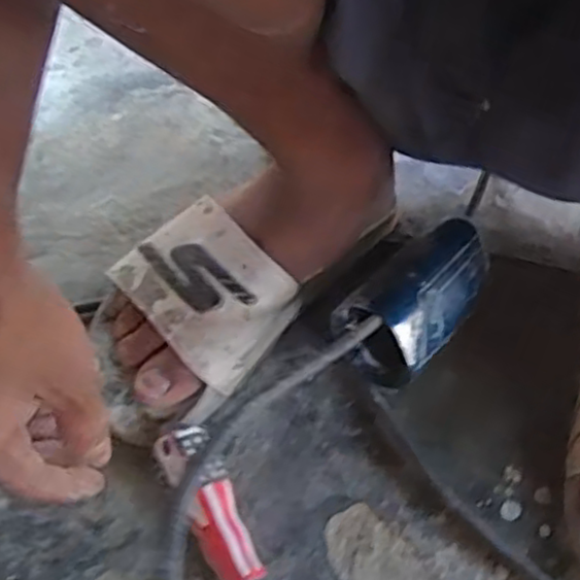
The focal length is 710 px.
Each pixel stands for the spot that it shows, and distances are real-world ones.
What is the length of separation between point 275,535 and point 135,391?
0.389ft

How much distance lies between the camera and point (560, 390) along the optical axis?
0.447 meters

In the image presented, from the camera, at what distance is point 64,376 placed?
359 mm

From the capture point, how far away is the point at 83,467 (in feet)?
1.309

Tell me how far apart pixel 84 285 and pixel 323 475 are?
8.31 inches

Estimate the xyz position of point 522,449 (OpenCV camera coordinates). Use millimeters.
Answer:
(146, 100, 423)

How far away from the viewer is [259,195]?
450 mm

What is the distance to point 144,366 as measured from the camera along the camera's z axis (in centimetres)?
44.3

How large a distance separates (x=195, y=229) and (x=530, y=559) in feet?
0.921

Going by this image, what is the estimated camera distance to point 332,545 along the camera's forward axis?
403 mm

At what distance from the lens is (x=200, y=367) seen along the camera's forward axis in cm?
43.4

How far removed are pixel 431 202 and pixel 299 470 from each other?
22.9 cm

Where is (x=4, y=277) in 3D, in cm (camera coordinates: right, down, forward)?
(-12.4, -0.5, 34.5)

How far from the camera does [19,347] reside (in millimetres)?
348

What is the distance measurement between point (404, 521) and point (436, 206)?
0.240 metres

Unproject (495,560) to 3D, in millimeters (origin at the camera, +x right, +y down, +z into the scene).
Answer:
(117, 154, 387)

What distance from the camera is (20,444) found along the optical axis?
14.07 inches
